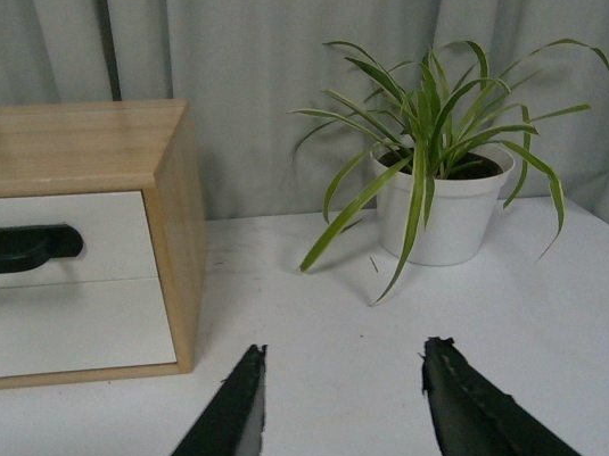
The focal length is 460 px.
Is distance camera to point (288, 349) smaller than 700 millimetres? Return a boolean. true
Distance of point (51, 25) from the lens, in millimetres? ~541 millimetres
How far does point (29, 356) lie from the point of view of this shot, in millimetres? ~402 millimetres
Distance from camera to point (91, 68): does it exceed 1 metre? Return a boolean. false
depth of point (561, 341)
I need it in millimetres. ~485 millimetres
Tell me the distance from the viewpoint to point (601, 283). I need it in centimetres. ~57.9 centimetres
